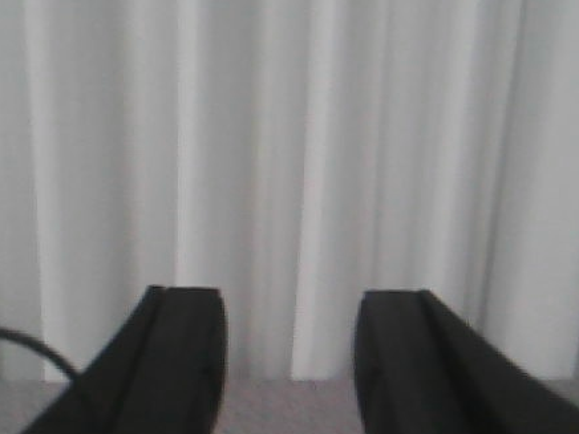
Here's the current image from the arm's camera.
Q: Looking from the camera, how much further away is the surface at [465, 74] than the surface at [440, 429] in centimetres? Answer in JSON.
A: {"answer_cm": 52.5}
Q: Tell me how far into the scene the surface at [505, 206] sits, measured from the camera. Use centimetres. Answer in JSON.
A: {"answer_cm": 68.3}
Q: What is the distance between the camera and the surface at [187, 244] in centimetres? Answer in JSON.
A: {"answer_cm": 65.9}
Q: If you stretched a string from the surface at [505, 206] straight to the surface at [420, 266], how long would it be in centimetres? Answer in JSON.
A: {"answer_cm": 10.9}
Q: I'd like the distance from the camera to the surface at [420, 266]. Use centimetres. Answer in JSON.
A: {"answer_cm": 68.8}
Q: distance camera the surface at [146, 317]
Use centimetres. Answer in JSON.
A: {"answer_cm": 10.3}
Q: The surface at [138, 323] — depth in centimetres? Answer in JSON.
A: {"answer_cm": 10.2}
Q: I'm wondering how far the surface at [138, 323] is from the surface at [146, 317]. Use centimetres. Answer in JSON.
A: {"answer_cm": 0.2}
